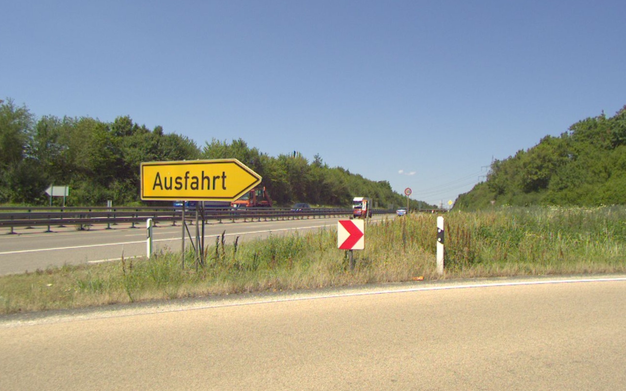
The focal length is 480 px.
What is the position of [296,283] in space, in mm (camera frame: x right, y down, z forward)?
(-267, 1272, 7221)

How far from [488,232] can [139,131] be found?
216 ft

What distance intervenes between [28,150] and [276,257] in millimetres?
64573

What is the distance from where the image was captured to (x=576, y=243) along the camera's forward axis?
13.6m

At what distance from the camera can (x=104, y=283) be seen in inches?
328

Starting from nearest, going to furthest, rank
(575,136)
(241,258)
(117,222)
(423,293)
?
1. (423,293)
2. (241,258)
3. (117,222)
4. (575,136)

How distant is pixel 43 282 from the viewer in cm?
827

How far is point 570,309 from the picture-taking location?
634 centimetres

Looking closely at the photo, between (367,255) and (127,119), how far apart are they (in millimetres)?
69124

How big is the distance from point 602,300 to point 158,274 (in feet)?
23.0

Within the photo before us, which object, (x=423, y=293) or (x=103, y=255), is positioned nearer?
(x=423, y=293)

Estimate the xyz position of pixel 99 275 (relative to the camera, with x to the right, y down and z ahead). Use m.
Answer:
(-4.13, 1.48, 8.93)

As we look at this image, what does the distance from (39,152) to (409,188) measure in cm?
5033

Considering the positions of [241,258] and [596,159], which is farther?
[596,159]

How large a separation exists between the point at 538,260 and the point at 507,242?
10.4ft

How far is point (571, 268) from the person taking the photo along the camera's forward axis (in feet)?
32.2

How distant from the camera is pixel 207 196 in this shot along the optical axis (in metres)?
9.12

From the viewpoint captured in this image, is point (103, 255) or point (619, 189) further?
point (619, 189)

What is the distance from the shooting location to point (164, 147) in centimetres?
7113

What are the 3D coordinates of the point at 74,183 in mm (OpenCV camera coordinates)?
(-32498, -1644, 62782)

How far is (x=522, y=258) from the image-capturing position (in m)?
10.2

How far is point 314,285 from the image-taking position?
6884 millimetres

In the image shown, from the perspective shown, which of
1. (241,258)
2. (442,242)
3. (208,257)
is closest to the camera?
(442,242)
